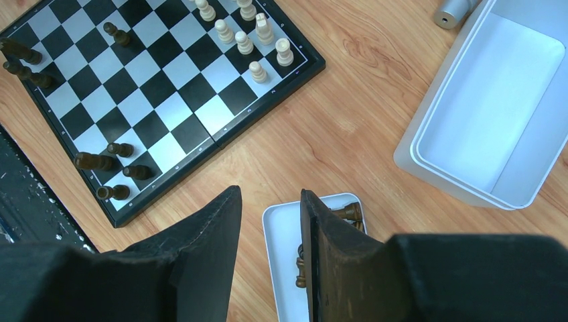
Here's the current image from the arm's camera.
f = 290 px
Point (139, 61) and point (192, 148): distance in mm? About 118 millimetres.
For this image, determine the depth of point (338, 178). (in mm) About 299 millimetres.
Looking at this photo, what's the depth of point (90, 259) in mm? About 39 millimetres.
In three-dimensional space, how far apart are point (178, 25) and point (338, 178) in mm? About 242 millimetres.
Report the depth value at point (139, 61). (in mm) About 318 millimetres.
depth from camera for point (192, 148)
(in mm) About 302 millimetres.
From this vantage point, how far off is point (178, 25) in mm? About 317 millimetres.
